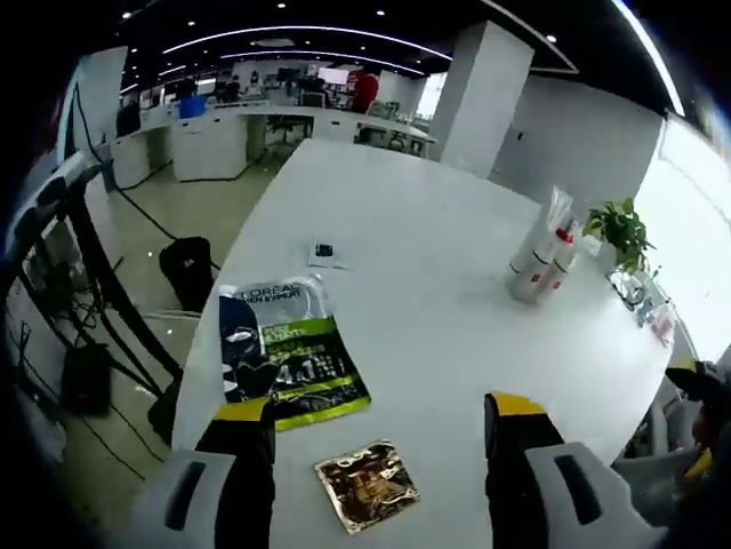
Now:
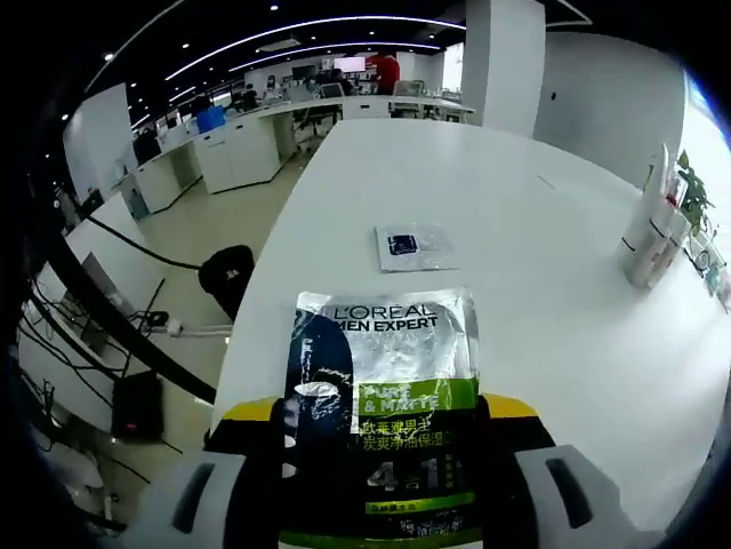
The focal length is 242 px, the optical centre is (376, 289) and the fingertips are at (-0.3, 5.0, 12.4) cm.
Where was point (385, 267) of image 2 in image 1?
[310, 263]
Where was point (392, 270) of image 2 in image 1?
[314, 265]
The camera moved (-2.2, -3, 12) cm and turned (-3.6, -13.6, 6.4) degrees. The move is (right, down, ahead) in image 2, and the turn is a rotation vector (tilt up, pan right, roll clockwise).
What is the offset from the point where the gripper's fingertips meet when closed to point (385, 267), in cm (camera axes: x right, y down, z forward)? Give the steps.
Same point in image 1: (310, 263)
Lens distortion: too large to triangulate
Depth by eye ~ 18.2 cm
Right of the camera = (x - centre x) * depth / focal length = (385 - 376) * 18.2 / 242 = 0.7 cm
Down from the camera = (y - centre y) * depth / focal length = (267 - 289) * 18.2 / 242 = -1.7 cm
Offset = (right, down, depth) - fingertips = (0.7, -1.7, 18.2) - (-0.3, 5.0, 12.4) = (1.0, -6.7, 5.8) cm
Between the fingers? no
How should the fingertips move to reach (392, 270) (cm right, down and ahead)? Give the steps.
Same point in image 1: (314, 265)
Lens distortion: too large to triangulate
Depth by eye ~ 18.0 cm
Right of the camera = (x - centre x) * depth / focal length = (392 - 376) * 18.0 / 242 = 1.2 cm
Down from the camera = (y - centre y) * depth / focal length = (270 - 289) * 18.0 / 242 = -1.4 cm
Offset = (right, down, depth) - fingertips = (1.2, -1.4, 18.0) - (-0.3, 5.0, 12.4) = (1.5, -6.4, 5.6) cm
Between the fingers? no
